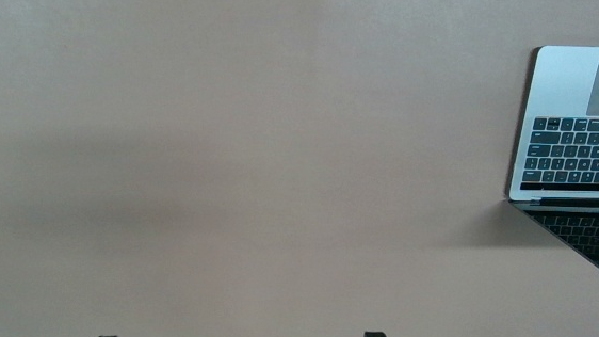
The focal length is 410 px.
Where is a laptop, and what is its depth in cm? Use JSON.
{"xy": [559, 170], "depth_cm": 57.4}
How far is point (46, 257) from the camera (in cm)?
60.8
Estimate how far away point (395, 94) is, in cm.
54.5
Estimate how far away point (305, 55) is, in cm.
52.9
